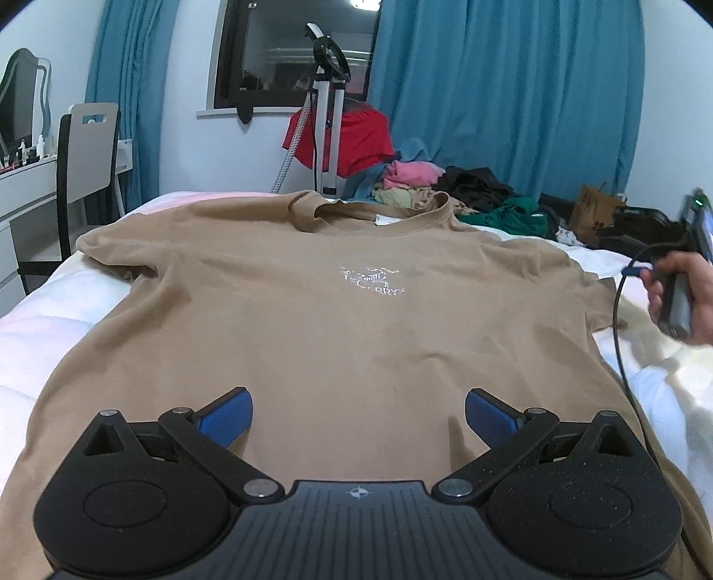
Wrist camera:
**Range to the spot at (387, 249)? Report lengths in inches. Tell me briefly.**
Along the camera's viewing axis, the spot at (387, 249) is 14.6 inches out.

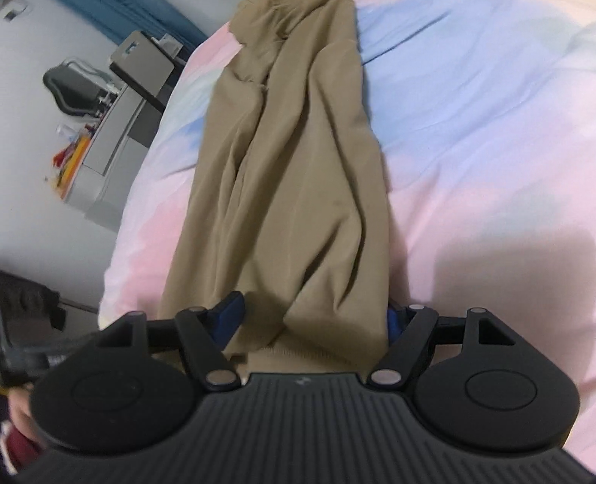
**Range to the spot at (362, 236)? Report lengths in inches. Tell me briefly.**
Along the camera's viewing axis, the spot at (362, 236) is 6.1 inches out.

